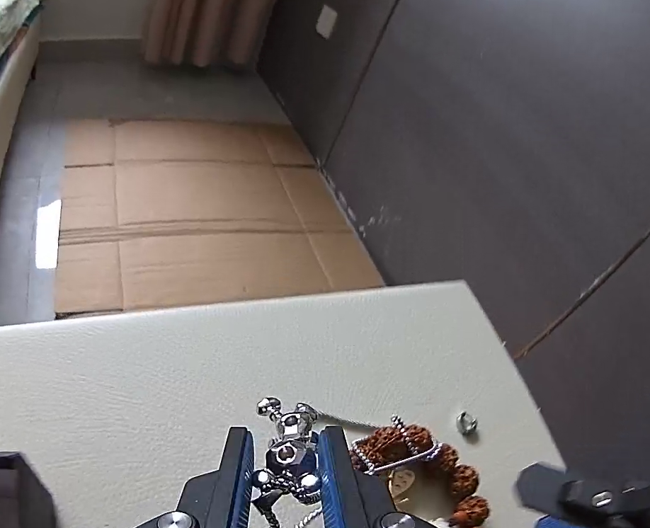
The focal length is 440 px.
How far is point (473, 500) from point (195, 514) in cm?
17.0

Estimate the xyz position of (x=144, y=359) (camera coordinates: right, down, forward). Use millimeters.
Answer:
(-89, 46, 198)

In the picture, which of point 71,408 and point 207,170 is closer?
point 71,408

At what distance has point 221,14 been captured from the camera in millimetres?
1263

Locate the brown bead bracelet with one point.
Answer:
(453, 469)

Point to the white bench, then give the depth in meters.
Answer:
[32,395], 0.162 meters

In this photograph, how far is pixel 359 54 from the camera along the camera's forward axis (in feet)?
3.339

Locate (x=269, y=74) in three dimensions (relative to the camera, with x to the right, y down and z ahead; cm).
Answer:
(-18.6, -69.9, 148.4)

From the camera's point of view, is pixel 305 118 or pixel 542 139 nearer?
pixel 542 139

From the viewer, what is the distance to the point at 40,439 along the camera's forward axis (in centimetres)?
15.1

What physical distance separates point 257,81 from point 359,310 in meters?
1.474

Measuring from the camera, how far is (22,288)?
0.650m

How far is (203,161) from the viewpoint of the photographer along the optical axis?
3.523 ft

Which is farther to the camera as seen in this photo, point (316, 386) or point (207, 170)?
point (207, 170)

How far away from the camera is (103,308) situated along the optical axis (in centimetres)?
69.2

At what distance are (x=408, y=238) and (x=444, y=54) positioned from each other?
39.3 centimetres

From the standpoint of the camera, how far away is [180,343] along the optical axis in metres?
0.212

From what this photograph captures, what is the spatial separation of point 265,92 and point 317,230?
730 mm

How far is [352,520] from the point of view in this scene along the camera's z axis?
7.3cm
